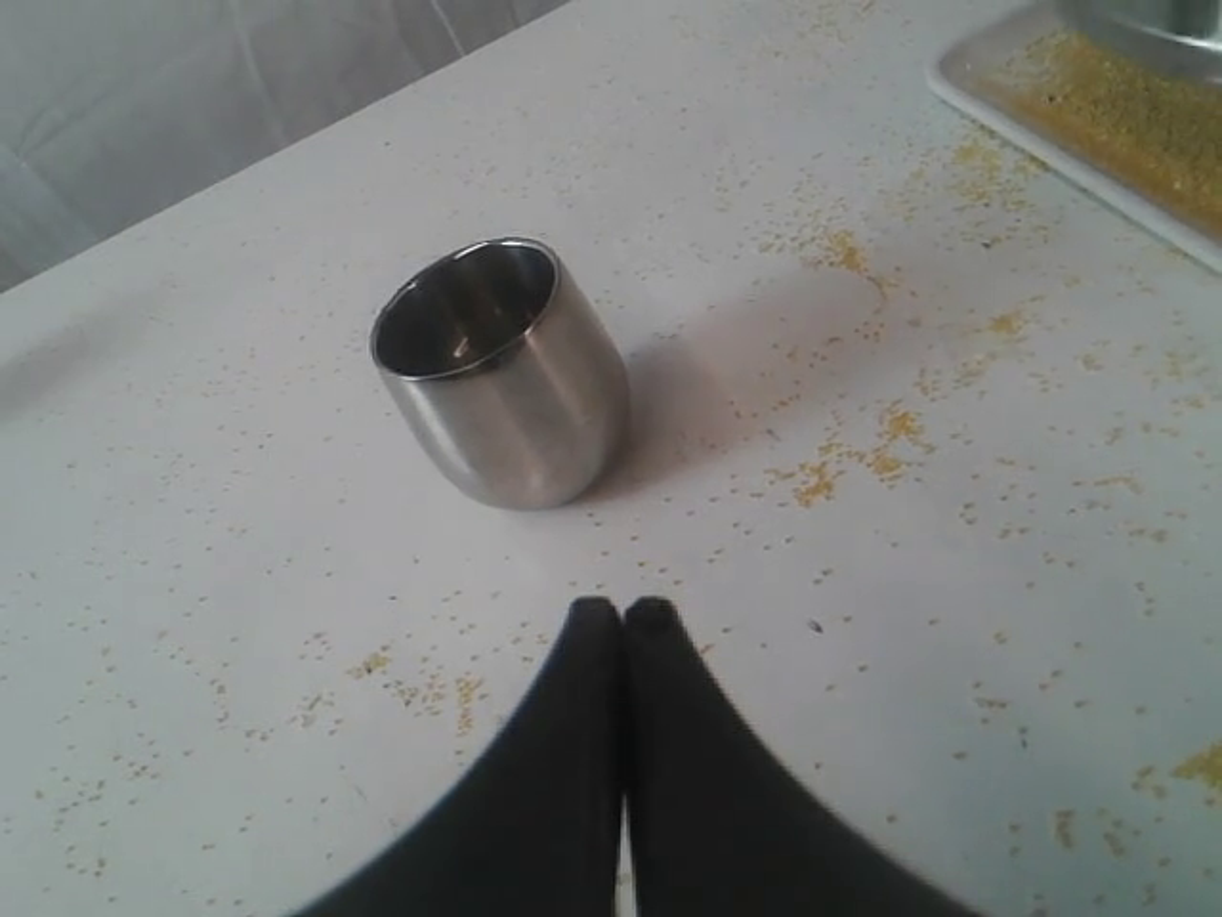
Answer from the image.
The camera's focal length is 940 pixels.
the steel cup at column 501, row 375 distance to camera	11.0 in
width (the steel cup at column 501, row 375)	2.8 in
